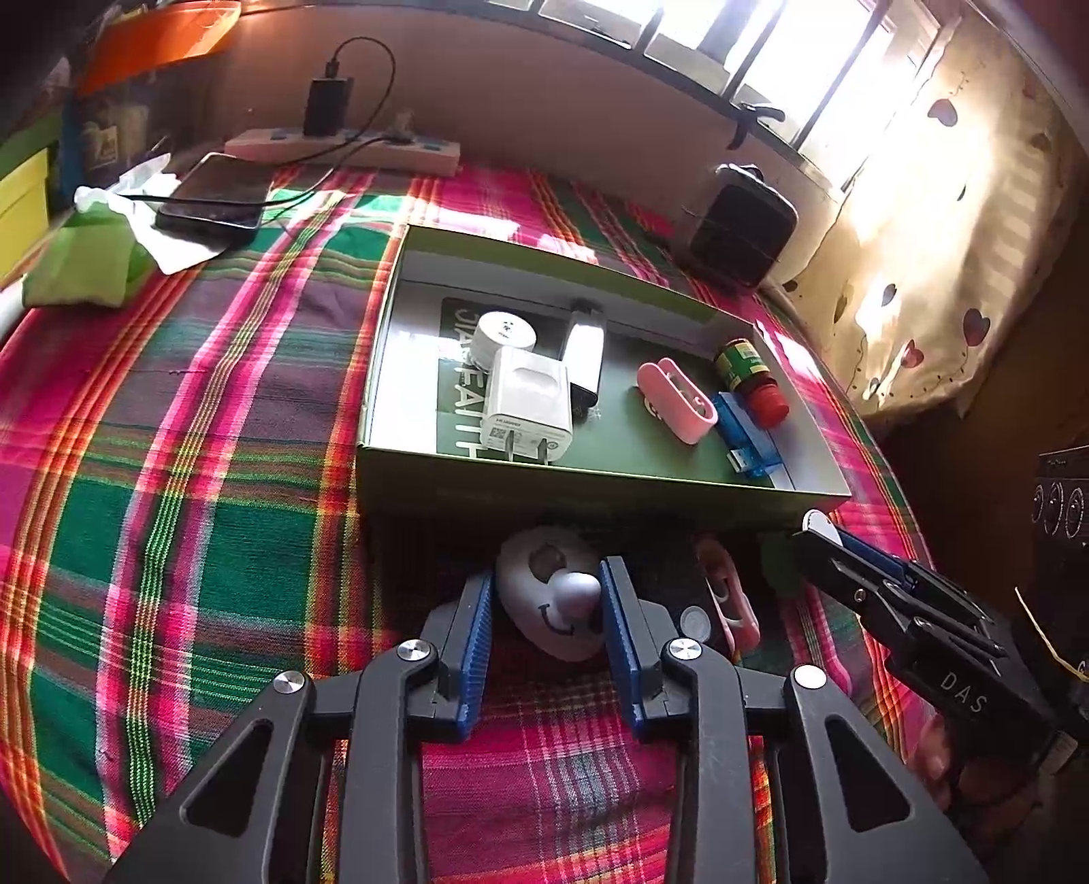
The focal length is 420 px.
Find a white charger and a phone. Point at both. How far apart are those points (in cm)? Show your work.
White charger: at (527, 397), depth ≈ 15.6 cm
Phone: at (247, 185), depth ≈ 20.3 cm
Offset across the image ≈ 28.4 cm
Depth offset = 20.3 - 15.6 = 4.7 cm
Distance = √(offset across the image² + depth offset²) = √(28.4² + 4.7²) = 28.8 cm
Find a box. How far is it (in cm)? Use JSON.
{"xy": [421, 458], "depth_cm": 10.7}
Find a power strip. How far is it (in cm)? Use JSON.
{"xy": [372, 154], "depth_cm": 30.3}
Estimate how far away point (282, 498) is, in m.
0.120
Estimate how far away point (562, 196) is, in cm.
42.3
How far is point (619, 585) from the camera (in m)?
0.104
